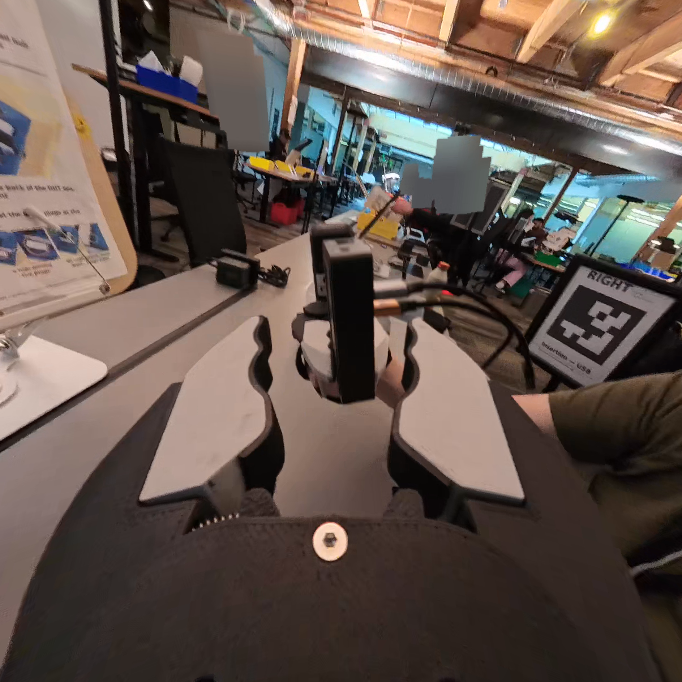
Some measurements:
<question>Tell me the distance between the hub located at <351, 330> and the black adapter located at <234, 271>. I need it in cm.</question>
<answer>Approximately 64.5 centimeters.</answer>
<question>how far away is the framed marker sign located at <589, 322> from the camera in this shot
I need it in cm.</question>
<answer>Roughly 74.1 centimeters.</answer>
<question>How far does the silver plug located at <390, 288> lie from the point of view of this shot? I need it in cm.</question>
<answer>17.8 centimeters, roughly.</answer>
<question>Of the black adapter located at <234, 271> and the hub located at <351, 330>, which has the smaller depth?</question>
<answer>That's the hub.</answer>
